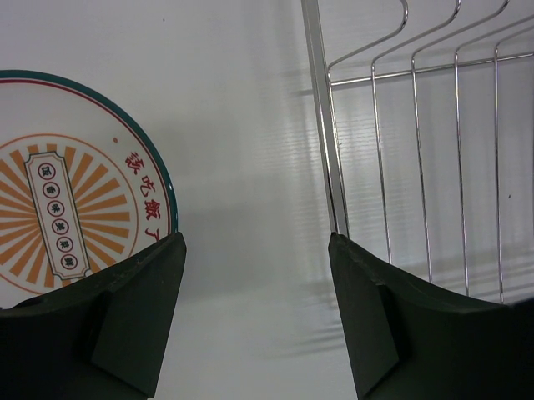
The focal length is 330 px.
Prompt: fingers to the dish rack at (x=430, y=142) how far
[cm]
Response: 18.5 cm

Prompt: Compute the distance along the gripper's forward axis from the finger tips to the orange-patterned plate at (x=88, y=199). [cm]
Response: 7.5 cm

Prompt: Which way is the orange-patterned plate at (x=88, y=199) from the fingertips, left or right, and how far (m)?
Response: left 0.128 m

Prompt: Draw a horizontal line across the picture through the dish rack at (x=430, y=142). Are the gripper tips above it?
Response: no

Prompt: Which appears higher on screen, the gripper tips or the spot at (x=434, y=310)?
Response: the gripper tips

